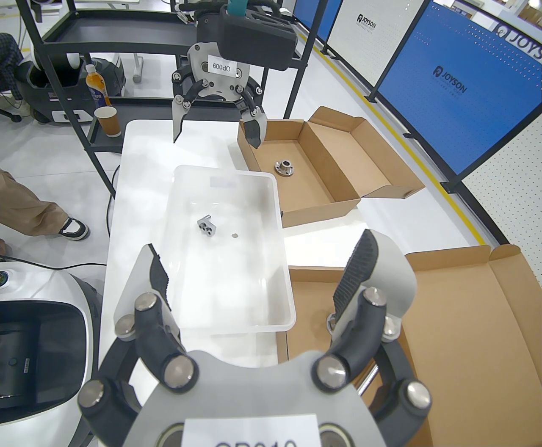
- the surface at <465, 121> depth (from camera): 152.3 centimeters
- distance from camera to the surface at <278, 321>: 32.3 centimeters
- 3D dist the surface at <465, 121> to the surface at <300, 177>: 196.2 centimeters
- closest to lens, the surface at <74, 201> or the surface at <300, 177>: the surface at <300, 177>
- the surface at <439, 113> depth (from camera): 169.7 centimeters
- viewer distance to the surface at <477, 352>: 28.8 centimeters
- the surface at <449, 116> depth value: 162.1 centimeters
